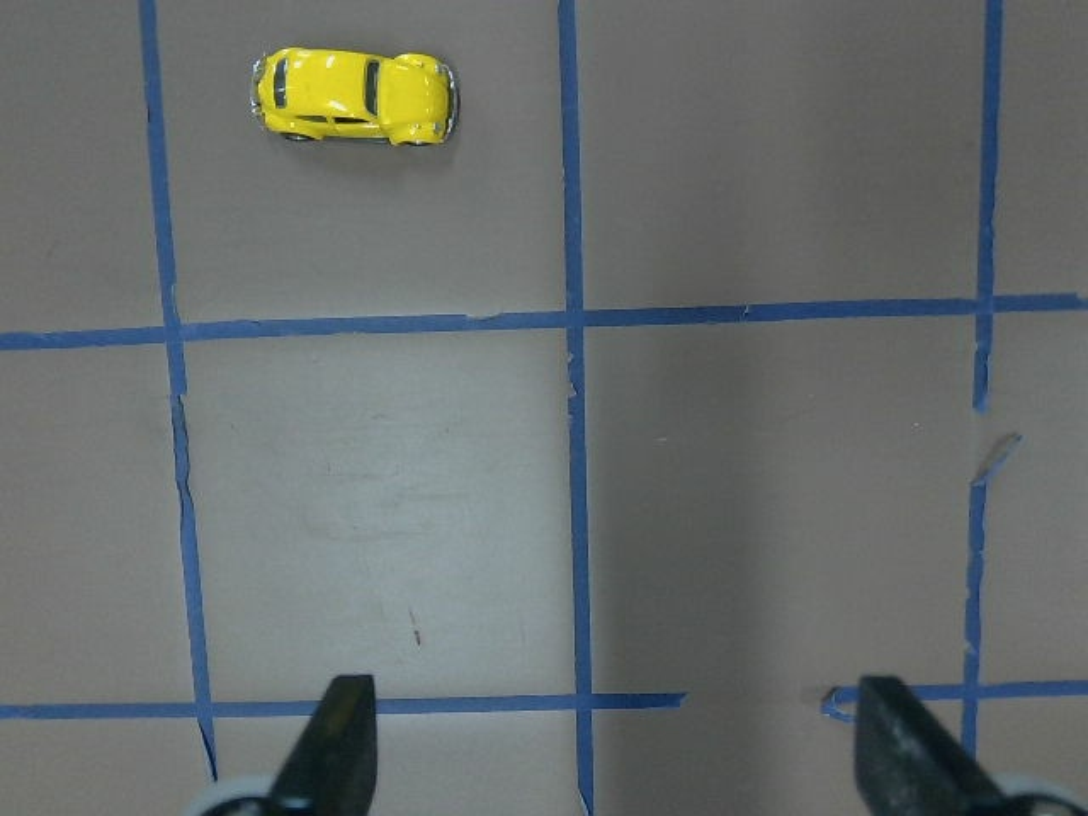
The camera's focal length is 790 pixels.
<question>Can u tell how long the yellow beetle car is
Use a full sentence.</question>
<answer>Physically, the yellow beetle car is about 4.6 inches in length.</answer>
